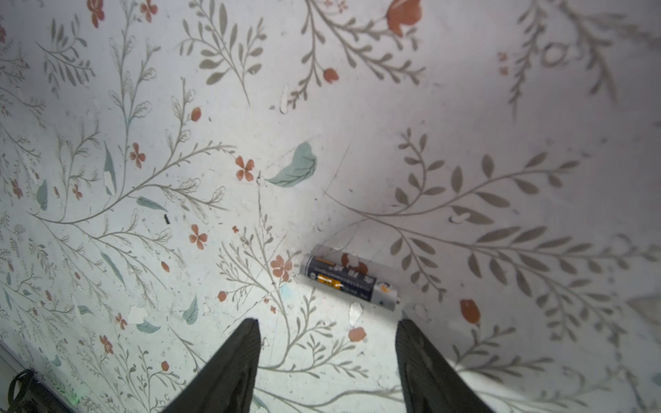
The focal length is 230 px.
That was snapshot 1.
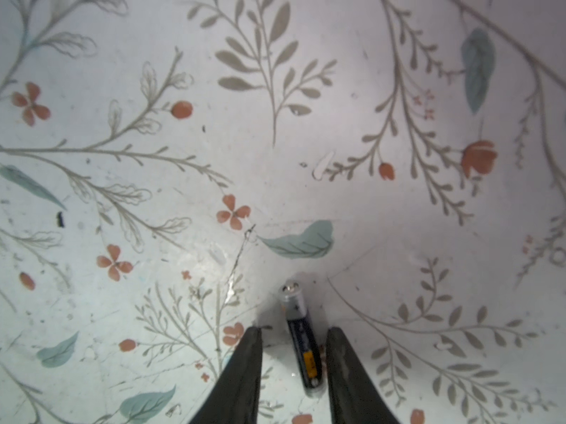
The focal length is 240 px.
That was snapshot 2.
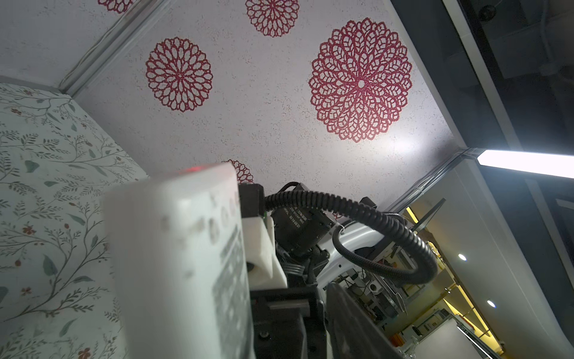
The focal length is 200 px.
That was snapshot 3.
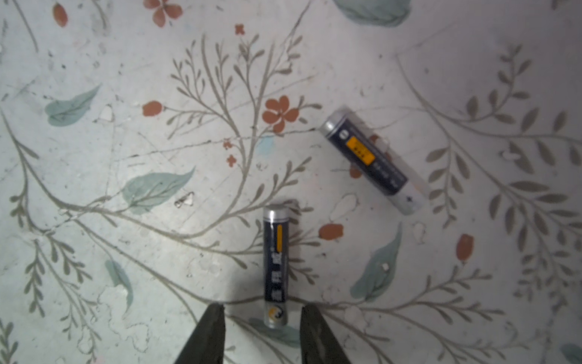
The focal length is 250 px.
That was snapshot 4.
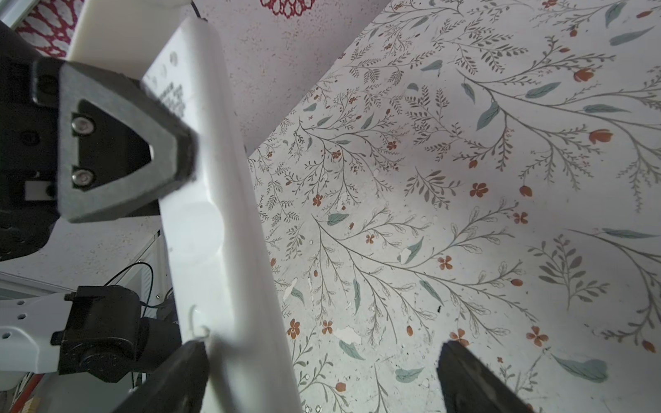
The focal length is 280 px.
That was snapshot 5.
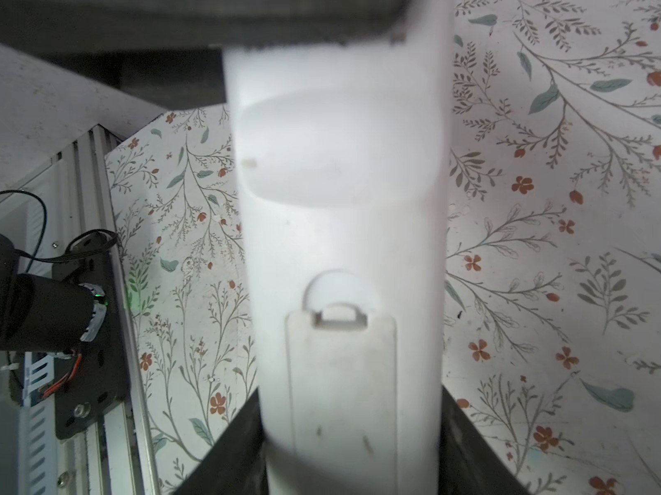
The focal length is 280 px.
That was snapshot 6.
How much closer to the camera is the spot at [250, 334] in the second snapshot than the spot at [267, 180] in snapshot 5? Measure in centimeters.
40.8 centimeters

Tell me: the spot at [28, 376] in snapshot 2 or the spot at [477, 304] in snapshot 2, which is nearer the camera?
the spot at [477, 304] in snapshot 2

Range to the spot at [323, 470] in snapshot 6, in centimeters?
about 7.0 centimeters

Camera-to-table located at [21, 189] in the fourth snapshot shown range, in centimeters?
about 9.5 centimeters

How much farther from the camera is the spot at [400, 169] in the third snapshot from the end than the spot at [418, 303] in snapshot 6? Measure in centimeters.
3.9 centimeters

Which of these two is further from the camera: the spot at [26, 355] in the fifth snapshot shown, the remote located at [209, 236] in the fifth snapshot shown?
the spot at [26, 355] in the fifth snapshot shown

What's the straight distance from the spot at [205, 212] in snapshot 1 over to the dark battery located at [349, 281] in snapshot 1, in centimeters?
about 8.9 centimeters

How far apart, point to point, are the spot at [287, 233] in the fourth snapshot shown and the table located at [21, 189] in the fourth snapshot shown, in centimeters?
about 11.4 centimeters

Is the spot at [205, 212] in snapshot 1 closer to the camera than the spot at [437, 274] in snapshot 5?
yep

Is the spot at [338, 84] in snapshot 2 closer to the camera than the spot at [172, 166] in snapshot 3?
yep

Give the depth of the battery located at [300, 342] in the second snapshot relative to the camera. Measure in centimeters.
about 9.4 centimeters

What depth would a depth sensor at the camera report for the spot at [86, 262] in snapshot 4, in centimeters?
about 10.0 centimeters

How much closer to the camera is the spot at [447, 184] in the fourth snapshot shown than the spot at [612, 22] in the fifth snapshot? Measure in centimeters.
19.2 centimeters

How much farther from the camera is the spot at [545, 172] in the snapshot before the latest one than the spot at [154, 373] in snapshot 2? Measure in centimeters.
15.2 centimeters

